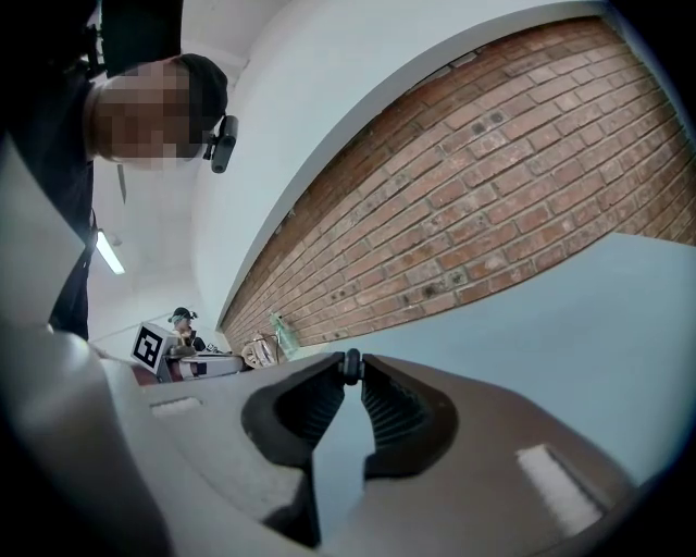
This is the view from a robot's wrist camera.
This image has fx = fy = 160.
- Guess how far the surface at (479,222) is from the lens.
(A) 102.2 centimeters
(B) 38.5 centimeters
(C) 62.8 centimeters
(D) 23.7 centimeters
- B
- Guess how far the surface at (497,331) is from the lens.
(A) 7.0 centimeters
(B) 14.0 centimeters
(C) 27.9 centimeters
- C
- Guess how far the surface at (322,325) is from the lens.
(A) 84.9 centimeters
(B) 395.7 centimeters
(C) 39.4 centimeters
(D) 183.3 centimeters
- A
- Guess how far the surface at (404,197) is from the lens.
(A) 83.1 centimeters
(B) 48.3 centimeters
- B
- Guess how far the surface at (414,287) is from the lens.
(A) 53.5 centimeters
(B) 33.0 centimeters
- A
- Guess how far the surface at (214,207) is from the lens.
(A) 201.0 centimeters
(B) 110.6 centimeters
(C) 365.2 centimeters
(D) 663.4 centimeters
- B
